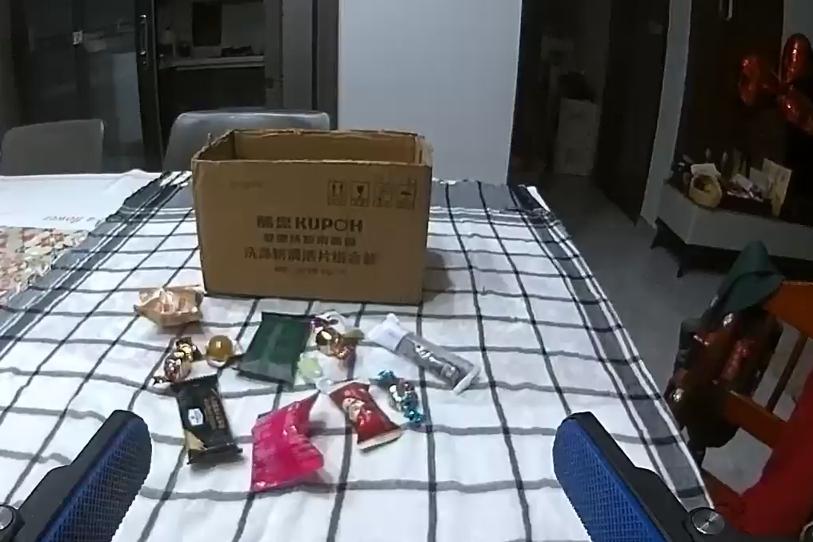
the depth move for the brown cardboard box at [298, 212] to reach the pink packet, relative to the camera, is closer
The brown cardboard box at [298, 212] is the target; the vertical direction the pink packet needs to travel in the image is up.
